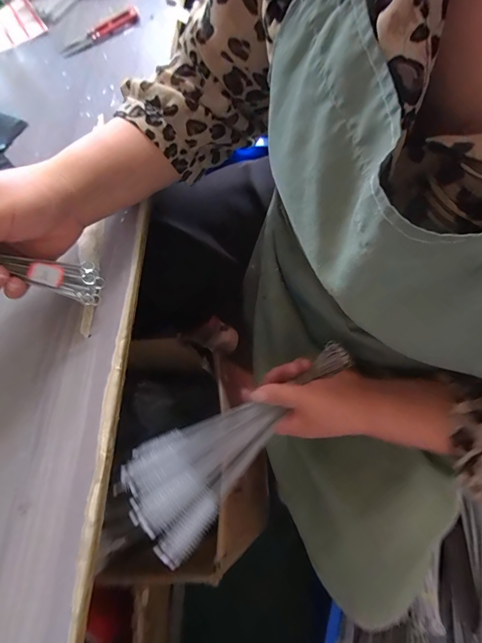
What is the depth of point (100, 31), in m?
0.460
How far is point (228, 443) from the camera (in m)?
0.333
